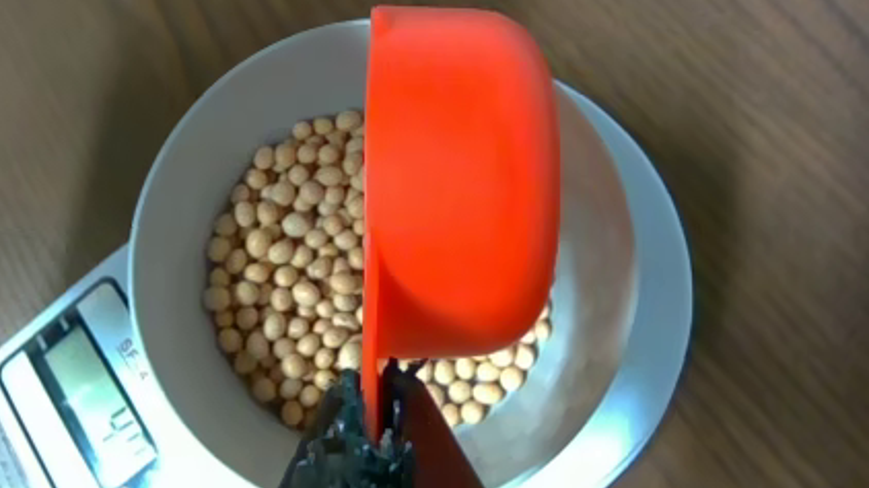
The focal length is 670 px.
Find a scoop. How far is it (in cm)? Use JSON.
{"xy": [460, 182], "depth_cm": 9.0}
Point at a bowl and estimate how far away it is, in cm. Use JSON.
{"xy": [301, 81], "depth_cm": 18.2}
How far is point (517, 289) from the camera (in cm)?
9.1
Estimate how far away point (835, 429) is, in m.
0.207
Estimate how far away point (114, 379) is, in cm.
22.0
